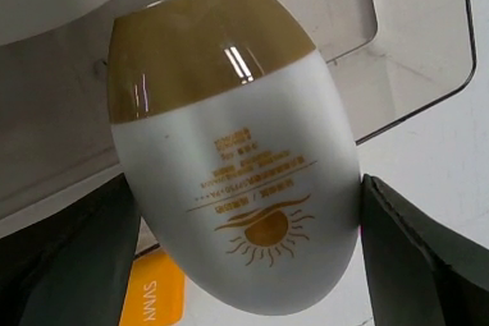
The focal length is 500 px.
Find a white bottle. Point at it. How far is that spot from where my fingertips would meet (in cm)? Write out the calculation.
Where the fingertips would meet: at (250, 184), depth ≈ 14.9 cm
White bottle: at (233, 134), depth ≈ 11.6 cm
Forward = object depth − fingertip depth = 11.6 − 14.9 = -3.3 cm
Right of the fingertips ≈ -0.3 cm
Down from the fingertips ≈ -1.5 cm
Total distance = √(forward² + right² + down²) = √((-3.3)² + (-0.3)² + (-1.5)²) = 3.6 cm
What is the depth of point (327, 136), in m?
0.125
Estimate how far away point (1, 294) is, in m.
0.071
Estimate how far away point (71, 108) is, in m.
0.183
